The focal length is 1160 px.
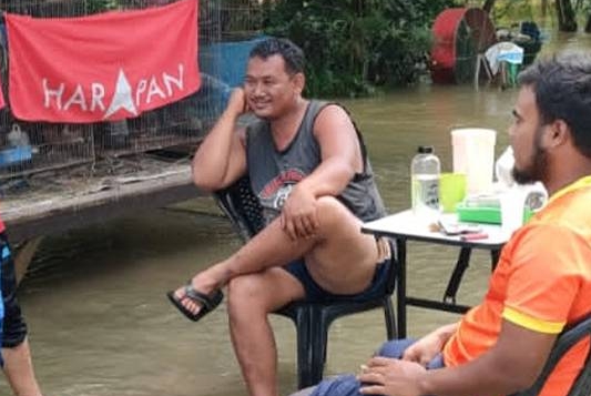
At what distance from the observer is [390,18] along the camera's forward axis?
1371 cm

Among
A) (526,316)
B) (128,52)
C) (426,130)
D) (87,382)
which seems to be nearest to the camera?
(526,316)

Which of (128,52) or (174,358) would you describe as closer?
(174,358)

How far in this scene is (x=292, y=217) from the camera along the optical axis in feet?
13.1

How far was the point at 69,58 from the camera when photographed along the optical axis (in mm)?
5931

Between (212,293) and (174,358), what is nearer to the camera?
(212,293)

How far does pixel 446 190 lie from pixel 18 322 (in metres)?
1.65

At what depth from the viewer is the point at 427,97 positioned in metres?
13.5

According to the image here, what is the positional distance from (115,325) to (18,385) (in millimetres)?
1205

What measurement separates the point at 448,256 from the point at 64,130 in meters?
2.27

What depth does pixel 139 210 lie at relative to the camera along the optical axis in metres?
6.26

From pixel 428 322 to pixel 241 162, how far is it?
154 centimetres

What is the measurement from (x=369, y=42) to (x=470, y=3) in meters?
4.34

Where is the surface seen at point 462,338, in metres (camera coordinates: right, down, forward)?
(0.41, 0.34, 2.81)

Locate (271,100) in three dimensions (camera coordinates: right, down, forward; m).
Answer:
(-0.09, -0.36, 4.33)

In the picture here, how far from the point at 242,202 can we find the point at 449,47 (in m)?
9.85

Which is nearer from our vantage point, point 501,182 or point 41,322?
point 501,182

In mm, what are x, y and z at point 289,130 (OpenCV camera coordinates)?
(-21, -257, 4413)

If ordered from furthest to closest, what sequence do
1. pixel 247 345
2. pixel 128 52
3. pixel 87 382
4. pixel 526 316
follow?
pixel 128 52 > pixel 87 382 > pixel 247 345 > pixel 526 316

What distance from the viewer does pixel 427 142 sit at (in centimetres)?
1054

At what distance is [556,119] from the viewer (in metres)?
2.69

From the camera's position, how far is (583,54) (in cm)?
281

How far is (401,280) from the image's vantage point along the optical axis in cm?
430
